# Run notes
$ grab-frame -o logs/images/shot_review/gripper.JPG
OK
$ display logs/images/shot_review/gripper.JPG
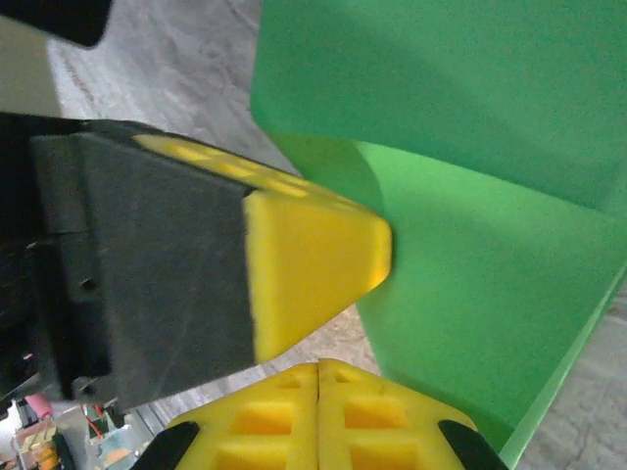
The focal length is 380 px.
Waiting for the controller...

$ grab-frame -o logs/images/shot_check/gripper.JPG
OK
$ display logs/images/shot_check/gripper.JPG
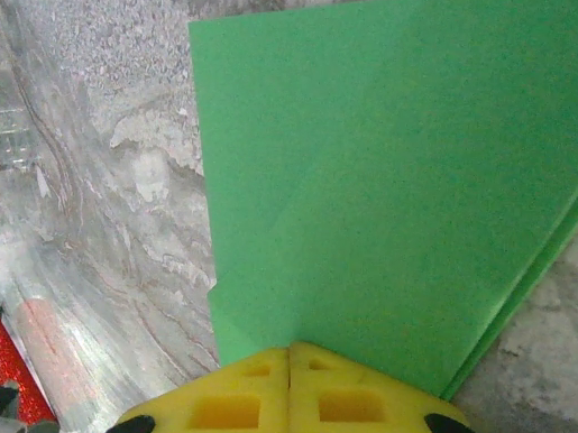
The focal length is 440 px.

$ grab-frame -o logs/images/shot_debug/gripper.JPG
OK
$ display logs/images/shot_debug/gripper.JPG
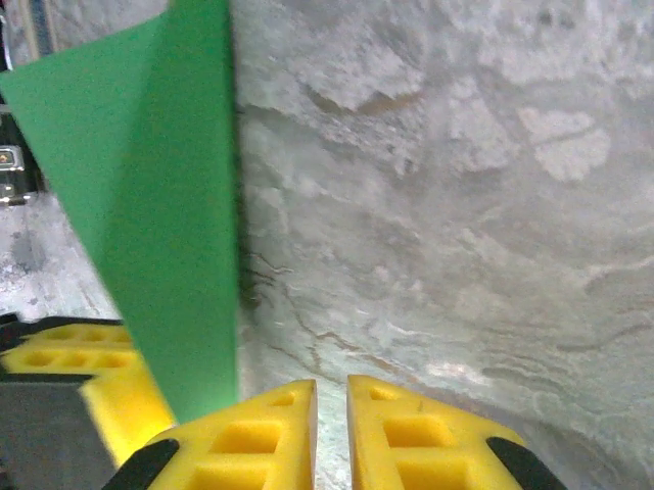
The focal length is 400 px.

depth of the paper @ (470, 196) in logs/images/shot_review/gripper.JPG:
8.2 centimetres.
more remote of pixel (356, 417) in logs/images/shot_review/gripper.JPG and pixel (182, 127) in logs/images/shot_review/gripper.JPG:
Pixel (182, 127) in logs/images/shot_review/gripper.JPG.
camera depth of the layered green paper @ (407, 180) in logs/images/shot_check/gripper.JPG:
6.5 centimetres.
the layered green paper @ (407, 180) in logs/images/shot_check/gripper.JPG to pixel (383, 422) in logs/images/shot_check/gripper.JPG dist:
3.7 centimetres.
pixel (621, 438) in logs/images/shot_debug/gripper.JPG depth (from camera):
7.5 centimetres.
